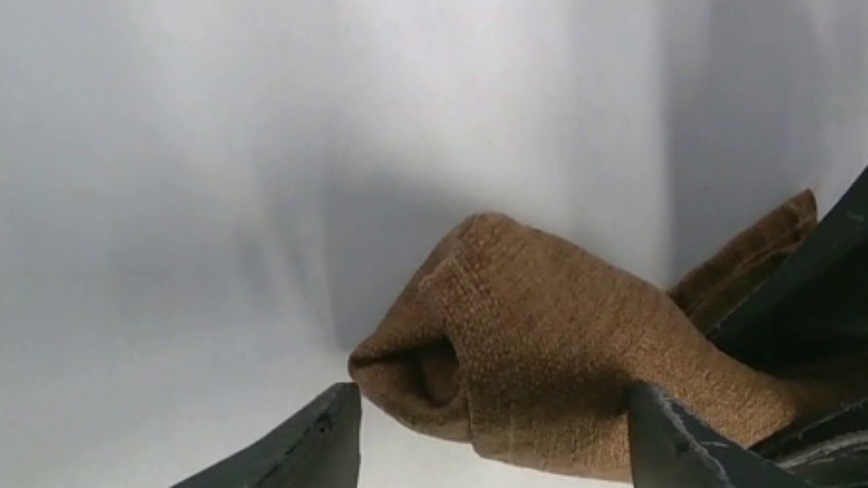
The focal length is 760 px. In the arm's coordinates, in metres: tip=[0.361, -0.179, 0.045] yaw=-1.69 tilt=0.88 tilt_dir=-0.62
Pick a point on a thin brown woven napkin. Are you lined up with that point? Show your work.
Thin brown woven napkin: at (509, 348)
Where the gripper would land if it went straight down: (484, 389)
Error right in the picture ≈ 0.000 m
Error up in the picture ≈ 0.010 m
Picture right, in the arm's axes = (cos(yaw), sin(yaw)) = (cos(-1.69), sin(-1.69)) = (-0.119, -0.993)
Picture up, in the arm's axes = (-sin(yaw), cos(yaw)) = (0.993, -0.119)
Move = error right * picture right + error up * picture up = 0.000 * (-0.119, -0.993) + 0.010 * (0.993, -0.119) = (0.010, -0.001) m
New position = tip + move = (0.361, -0.179) + (0.010, -0.001) = (0.371, -0.180) m
Distance to move = sqrt(0.010^2 + (-0.001)^2) = 0.010 m
Lined up (within 0.02 m)? 0.010 < 0.02, so yes
